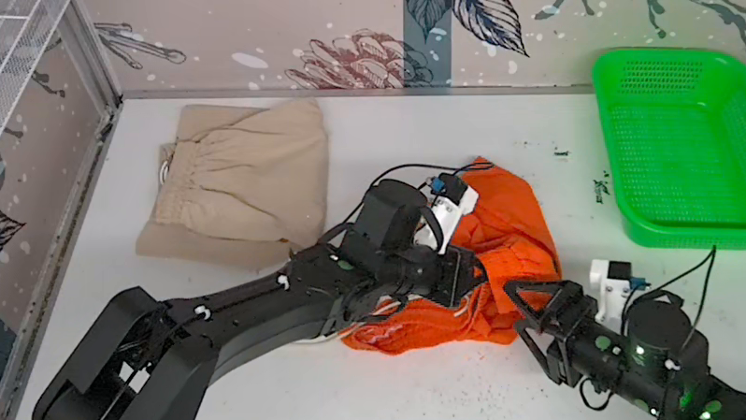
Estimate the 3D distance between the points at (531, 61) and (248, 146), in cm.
52.8
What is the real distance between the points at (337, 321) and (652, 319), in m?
0.301
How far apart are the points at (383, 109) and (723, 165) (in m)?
0.599
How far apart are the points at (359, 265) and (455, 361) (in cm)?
29.5
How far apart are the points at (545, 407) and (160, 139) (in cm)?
76.8
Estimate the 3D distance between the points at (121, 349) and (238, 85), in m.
0.828
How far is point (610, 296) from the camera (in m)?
0.781
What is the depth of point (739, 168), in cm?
109.2
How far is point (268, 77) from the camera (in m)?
1.260
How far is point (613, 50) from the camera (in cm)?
120.6
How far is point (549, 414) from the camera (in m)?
0.869
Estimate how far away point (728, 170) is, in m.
1.121
